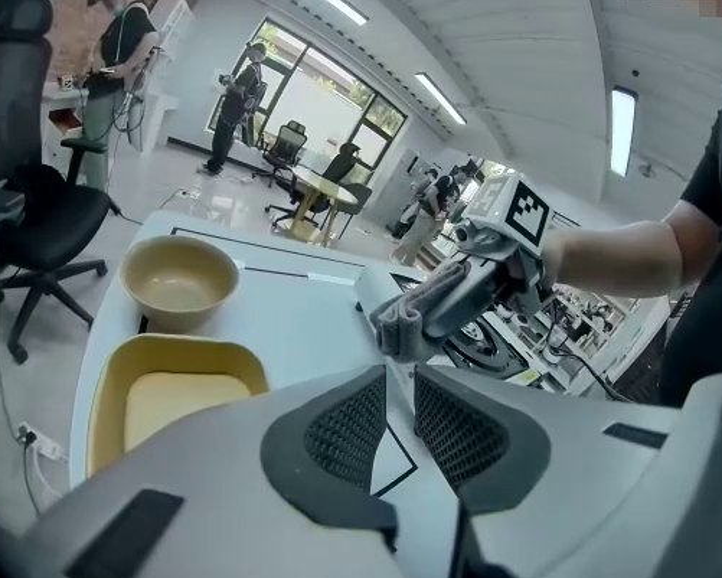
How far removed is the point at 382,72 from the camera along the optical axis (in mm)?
3157

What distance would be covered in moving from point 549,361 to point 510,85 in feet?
13.288

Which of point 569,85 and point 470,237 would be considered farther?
point 569,85

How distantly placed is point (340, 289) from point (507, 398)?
35.9 centimetres

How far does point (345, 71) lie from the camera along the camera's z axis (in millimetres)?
3198

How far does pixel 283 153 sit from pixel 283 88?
4.411 ft

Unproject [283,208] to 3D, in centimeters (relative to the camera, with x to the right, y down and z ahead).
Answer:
(-98.4, -96.9, 256.5)

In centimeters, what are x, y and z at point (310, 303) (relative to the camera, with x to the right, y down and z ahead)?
(-7.8, 2.3, 34.2)

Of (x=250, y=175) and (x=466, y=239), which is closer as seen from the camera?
(x=466, y=239)

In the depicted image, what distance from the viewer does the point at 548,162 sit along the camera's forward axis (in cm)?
268.8

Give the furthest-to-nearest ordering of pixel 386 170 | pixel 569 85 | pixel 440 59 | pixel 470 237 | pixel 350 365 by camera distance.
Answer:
pixel 386 170 → pixel 440 59 → pixel 569 85 → pixel 350 365 → pixel 470 237

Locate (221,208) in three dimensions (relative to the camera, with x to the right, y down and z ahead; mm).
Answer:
(-1518, -807, 2097)

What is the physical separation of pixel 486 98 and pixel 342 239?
3.223 meters

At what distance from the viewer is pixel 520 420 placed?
0.062 metres

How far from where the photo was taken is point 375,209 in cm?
491.1

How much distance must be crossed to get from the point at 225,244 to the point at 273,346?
209mm

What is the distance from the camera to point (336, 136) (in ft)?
13.601

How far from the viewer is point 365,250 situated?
3290 mm

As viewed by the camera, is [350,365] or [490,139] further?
[490,139]

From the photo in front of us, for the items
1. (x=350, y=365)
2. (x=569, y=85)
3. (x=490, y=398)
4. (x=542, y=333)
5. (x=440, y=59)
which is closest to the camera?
(x=490, y=398)

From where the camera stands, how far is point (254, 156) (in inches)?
139.83

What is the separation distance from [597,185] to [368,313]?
420.2cm

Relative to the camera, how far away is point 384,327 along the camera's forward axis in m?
0.215
